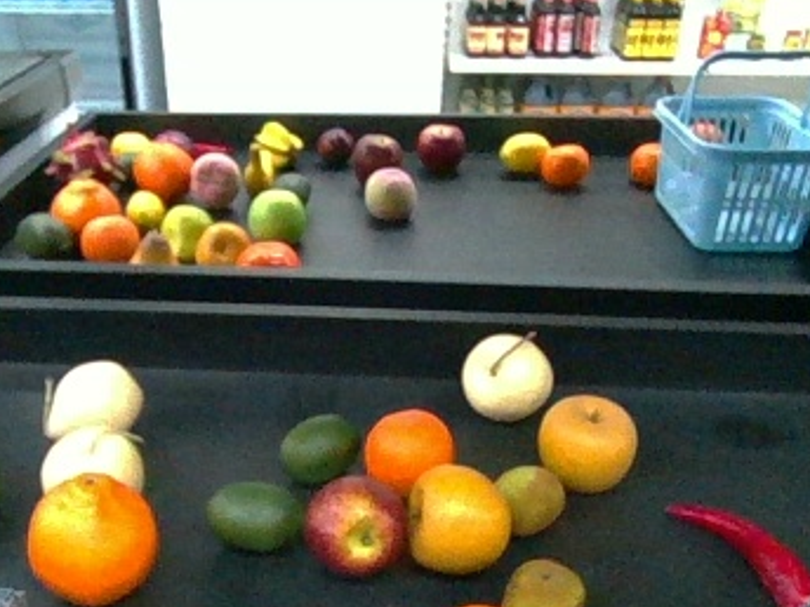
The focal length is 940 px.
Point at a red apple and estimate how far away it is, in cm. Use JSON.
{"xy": [356, 530], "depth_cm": 71.9}
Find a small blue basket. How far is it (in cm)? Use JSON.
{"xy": [742, 189], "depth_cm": 139.1}
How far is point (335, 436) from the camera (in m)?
0.852
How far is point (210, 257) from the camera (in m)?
1.265
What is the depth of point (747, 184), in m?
1.386
